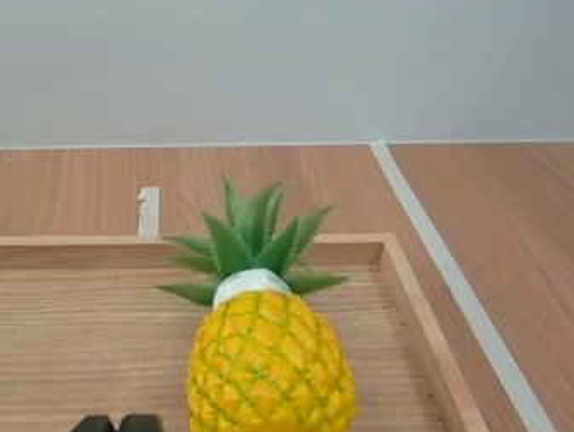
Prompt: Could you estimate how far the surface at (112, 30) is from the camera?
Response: 16.8in.

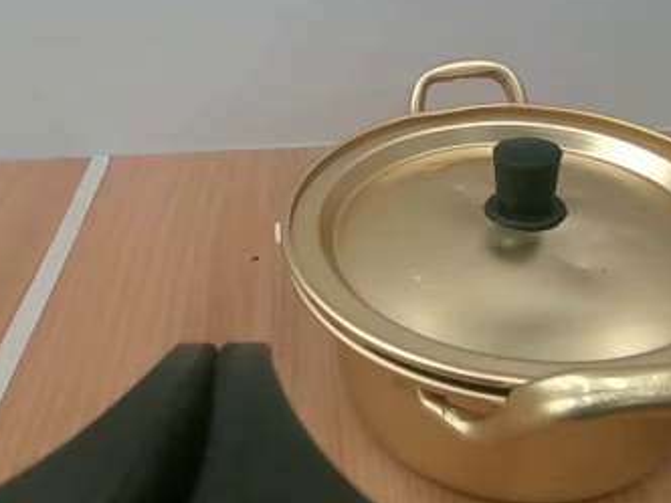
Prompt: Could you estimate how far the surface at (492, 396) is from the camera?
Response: 8.7in.

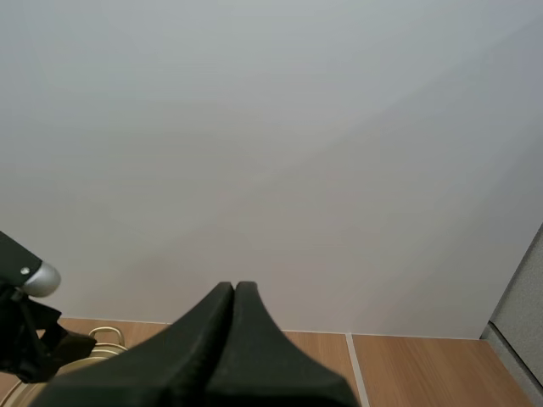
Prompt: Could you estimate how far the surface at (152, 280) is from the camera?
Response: 22.8in.

